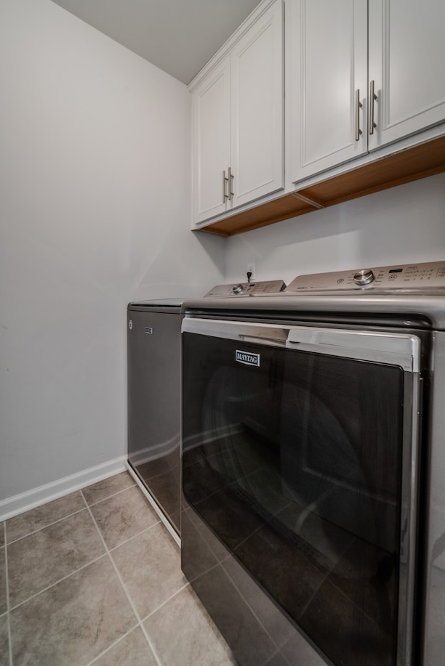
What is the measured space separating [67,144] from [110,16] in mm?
677

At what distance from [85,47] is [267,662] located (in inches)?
100

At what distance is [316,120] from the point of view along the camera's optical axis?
1.10 meters

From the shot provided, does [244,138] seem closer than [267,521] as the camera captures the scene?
No

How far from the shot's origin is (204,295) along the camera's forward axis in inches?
78.5

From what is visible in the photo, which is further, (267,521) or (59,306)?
(59,306)

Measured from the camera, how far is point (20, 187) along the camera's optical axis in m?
1.27

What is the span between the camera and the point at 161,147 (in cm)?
170

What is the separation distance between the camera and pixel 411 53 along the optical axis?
0.85 meters

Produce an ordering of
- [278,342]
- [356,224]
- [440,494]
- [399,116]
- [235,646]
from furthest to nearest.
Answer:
[356,224] > [399,116] > [235,646] > [278,342] > [440,494]

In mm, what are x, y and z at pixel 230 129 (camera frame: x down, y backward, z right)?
(-1141, -1495, 48)

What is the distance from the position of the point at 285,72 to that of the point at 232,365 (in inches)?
54.7

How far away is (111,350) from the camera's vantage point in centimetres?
157

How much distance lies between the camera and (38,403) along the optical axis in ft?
4.43

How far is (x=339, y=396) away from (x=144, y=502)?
1320 millimetres

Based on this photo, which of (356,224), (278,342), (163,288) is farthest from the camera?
(163,288)

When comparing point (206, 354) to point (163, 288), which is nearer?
point (206, 354)

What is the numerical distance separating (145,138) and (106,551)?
2142 millimetres

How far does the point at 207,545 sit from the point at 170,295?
137cm

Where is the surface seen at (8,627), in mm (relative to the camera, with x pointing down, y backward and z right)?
(907, -840, -659)

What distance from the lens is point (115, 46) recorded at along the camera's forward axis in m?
1.50

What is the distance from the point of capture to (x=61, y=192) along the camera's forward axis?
54.1 inches

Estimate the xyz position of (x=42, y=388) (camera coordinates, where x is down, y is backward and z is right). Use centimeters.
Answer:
(28, -136, -90)
